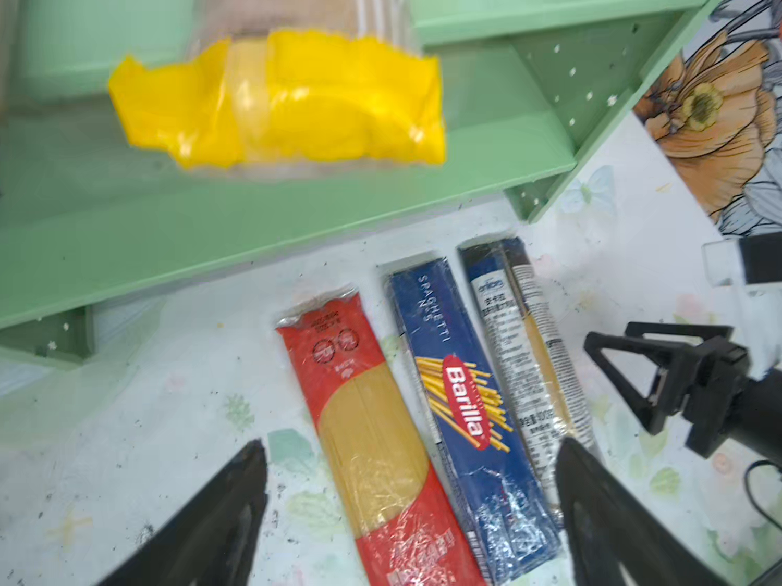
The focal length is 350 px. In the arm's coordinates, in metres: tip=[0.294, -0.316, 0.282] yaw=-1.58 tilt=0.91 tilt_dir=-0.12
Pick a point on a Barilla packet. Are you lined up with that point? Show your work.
Barilla packet: pixel (511, 530)
Spot straight below the gripper: (380, 445)
Error right in the picture ~ 0.114 m
Error up in the picture ~ -0.062 m
Picture right, in the arm's axes = (cos(yaw), sin(yaw)) = (cos(-1.58), sin(-1.58)) = (-0.009, -1.000)
Picture up, in the arm's axes = (-sin(yaw), cos(yaw)) = (1.000, -0.009)
Move = error right * picture right + error up * picture up = 0.114 * (-0.009, -1.000) + (-0.062) * (1.000, -0.009) = (-0.063, -0.113) m
Target = tip + move = (0.294, -0.316) + (-0.063, -0.113) = (0.231, -0.429) m
Length of the move = sqrt((-0.063)**2 + (-0.113)**2) = 0.129 m
Lined up (within 0.02 m)? 0.129 >= 0.02, so no
